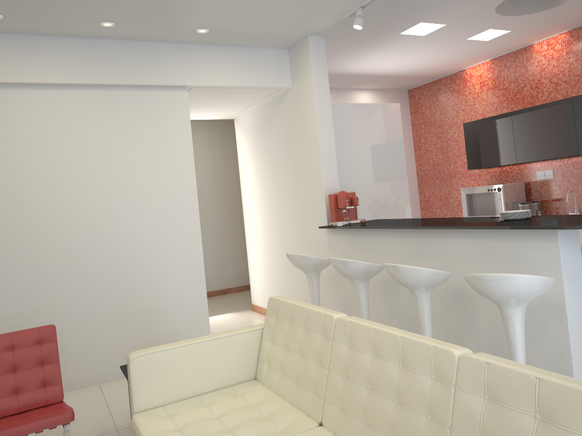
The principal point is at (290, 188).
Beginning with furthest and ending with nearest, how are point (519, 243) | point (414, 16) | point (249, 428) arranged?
point (414, 16) → point (519, 243) → point (249, 428)

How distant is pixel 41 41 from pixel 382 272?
3.66 meters

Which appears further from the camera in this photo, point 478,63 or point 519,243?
point 478,63

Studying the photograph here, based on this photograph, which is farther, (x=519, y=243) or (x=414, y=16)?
(x=414, y=16)

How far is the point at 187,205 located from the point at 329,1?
93.6 inches

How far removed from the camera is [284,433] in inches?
90.1

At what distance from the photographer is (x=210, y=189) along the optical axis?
28.8ft

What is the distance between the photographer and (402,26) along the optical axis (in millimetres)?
5255

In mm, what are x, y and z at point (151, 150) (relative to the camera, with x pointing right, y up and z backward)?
(-1374, 371, -4956)

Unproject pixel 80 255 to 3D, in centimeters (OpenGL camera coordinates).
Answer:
(-193, -61, -460)

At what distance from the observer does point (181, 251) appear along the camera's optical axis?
16.5 ft

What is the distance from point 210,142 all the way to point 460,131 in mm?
4168

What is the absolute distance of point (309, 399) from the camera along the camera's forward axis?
8.04ft

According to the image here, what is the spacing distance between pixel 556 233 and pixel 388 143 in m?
3.04

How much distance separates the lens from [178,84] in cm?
504

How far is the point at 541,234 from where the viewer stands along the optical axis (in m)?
2.96

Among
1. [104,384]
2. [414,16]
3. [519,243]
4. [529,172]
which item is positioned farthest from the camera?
[529,172]

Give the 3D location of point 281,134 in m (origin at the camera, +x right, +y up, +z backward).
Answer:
(-0.12, 0.63, -5.95)

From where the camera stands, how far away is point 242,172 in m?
7.12

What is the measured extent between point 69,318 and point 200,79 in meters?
2.60

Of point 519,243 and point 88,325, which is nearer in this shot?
point 519,243

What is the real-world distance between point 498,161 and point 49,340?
218 inches

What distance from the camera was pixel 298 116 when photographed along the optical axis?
5541mm
